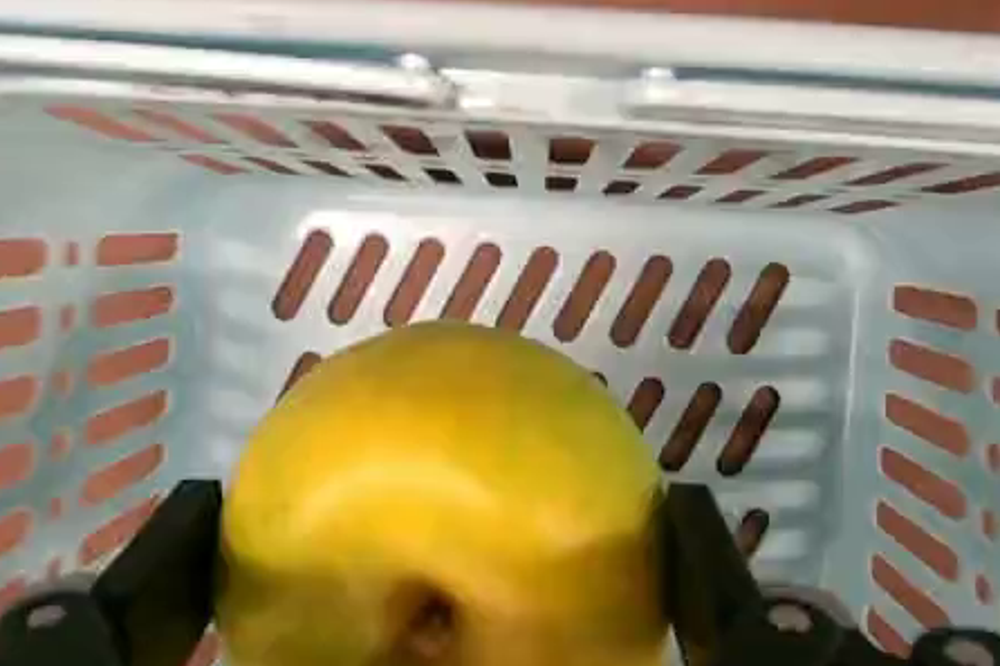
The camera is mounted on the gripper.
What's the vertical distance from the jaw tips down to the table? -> I'd estimate 7.0 inches.
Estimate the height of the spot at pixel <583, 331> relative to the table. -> It's 0.0 inches up.
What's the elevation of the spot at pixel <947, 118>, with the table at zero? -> Its height is 6.9 inches.
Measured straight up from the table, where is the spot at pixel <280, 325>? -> It's 0.0 inches up.
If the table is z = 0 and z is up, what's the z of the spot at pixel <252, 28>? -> It's 6.9 inches up.
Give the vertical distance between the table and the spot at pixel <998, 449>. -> It's 3.3 inches up.
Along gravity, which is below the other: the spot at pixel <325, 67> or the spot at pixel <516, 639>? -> It's the spot at pixel <325, 67>.
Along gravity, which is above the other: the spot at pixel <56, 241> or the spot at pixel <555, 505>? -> It's the spot at pixel <555, 505>.
